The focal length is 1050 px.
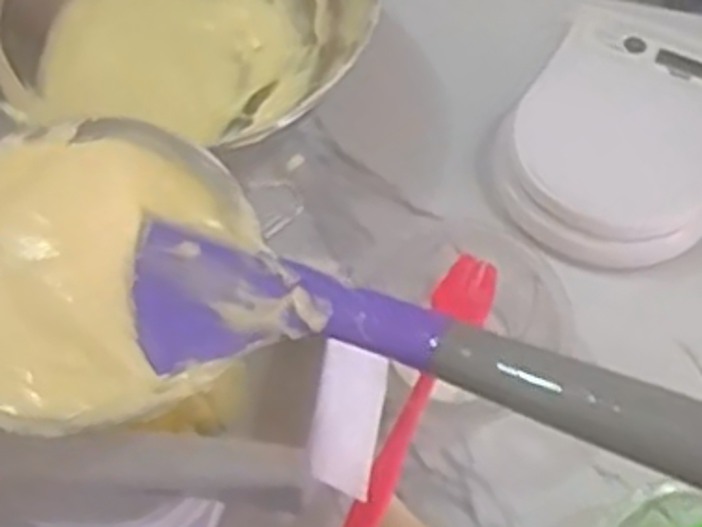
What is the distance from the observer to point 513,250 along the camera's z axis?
630 mm

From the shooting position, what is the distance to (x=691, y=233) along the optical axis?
0.645 meters

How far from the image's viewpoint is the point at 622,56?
2.372 ft

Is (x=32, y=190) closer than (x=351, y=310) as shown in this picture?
No

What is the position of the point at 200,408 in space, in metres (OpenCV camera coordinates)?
(-0.076, 0.073, 0.527)

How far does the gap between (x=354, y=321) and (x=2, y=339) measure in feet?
0.458

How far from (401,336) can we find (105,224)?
143mm

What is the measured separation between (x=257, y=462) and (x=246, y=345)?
8.1 cm

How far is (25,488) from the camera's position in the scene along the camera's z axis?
47.9 cm

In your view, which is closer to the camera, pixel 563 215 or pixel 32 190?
pixel 32 190

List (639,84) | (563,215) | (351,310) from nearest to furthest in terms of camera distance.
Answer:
(351,310)
(563,215)
(639,84)

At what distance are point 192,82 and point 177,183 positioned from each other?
0.860 ft

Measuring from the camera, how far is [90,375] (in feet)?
1.346

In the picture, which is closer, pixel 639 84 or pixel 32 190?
pixel 32 190

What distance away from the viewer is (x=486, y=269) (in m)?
0.616

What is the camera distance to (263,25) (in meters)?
0.736

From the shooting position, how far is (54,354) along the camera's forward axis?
41.2 cm

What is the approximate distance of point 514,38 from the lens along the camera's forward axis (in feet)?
2.426

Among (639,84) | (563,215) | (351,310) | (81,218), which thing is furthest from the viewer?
(639,84)

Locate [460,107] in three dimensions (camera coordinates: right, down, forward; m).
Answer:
(0.075, -0.108, 0.729)

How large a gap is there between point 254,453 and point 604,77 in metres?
0.383

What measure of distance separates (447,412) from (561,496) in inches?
2.91

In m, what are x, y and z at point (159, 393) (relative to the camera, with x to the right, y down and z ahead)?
(-0.075, 0.051, 0.408)
